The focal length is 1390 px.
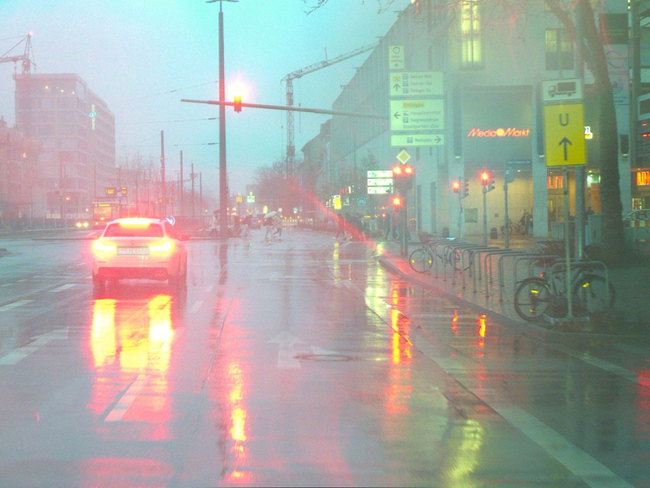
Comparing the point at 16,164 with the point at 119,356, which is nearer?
the point at 119,356

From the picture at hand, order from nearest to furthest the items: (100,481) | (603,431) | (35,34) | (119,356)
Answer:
(100,481) → (603,431) → (119,356) → (35,34)

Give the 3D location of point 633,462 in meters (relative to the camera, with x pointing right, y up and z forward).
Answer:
(4.34, -3.06, 19.64)

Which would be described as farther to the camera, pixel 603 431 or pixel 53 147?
pixel 53 147

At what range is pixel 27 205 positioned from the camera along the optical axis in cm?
5074

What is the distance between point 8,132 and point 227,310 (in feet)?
78.4

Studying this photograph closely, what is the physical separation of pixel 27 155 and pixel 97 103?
126 inches

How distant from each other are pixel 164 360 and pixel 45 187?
2343cm

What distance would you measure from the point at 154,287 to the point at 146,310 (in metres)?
0.52

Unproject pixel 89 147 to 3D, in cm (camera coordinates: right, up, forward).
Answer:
(-864, 354, 5106)

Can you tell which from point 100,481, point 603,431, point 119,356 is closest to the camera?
point 100,481

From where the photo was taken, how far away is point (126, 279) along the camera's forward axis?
28892mm

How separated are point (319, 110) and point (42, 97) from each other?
33.2 ft

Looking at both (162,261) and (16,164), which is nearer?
(162,261)

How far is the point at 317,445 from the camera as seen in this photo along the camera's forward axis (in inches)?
2001

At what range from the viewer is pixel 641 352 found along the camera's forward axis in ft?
64.4

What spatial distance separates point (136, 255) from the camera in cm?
2893

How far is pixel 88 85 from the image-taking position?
5075 cm

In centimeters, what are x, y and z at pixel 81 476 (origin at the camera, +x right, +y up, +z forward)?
(-146, -138, 831)

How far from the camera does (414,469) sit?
167 ft

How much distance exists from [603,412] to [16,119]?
35.0 metres

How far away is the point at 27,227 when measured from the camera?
1999 inches

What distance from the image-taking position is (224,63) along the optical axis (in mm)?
50940
